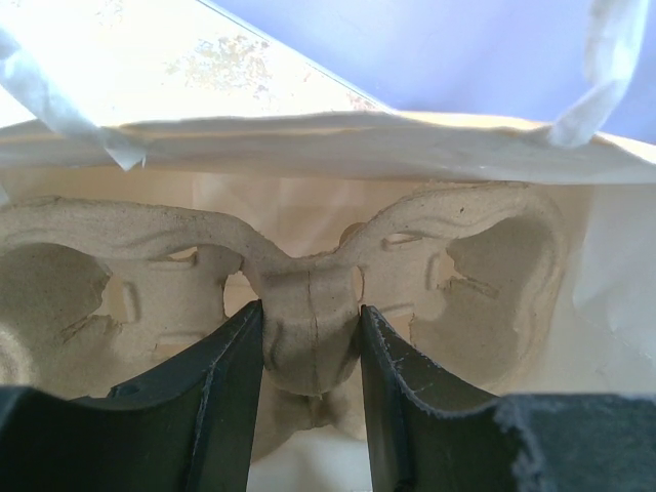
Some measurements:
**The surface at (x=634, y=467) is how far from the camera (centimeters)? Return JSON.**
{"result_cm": 3.0}

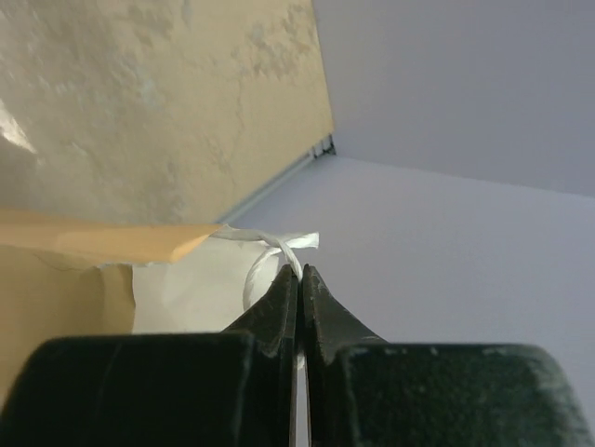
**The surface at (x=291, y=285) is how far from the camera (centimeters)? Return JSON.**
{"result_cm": 11.8}

